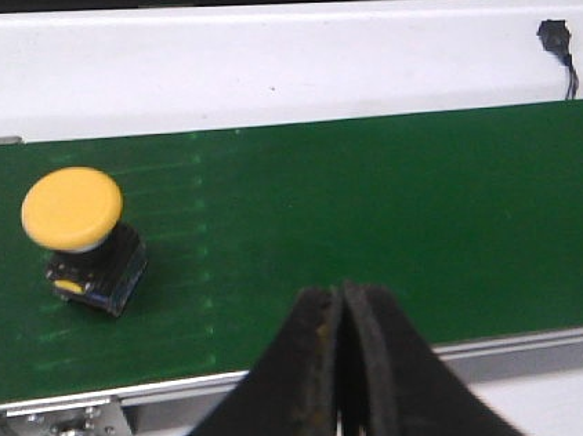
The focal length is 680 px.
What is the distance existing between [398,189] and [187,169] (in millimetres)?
118

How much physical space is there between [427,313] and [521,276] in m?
0.056

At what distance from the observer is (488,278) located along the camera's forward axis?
1.143 ft

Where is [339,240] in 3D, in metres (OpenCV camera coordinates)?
(0.025, 0.012, 0.359)

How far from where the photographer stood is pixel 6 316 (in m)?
0.334

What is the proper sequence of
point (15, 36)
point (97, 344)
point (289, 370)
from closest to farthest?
point (289, 370)
point (97, 344)
point (15, 36)

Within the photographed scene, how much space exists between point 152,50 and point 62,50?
6.5 centimetres

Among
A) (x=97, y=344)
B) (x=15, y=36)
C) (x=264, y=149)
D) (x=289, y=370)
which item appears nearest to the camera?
(x=289, y=370)

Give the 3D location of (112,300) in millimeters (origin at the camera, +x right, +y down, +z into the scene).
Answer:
(-81, 37, 319)

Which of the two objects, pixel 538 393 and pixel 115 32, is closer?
pixel 538 393

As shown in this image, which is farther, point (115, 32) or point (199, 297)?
point (115, 32)

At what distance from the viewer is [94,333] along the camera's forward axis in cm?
33.0

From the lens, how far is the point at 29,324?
1.087ft

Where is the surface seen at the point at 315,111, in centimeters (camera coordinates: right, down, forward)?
(1.8, -7.8, 49.1)

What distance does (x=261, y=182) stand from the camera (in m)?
0.377

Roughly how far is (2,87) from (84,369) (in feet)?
0.854

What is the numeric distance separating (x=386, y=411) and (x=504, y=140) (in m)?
0.345

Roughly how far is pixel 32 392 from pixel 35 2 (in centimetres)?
34.0

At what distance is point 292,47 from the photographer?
0.524 meters

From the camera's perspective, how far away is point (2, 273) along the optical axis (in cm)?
34.5

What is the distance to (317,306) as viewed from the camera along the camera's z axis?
109 mm

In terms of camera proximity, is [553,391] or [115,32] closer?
[553,391]

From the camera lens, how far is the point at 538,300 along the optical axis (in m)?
0.342
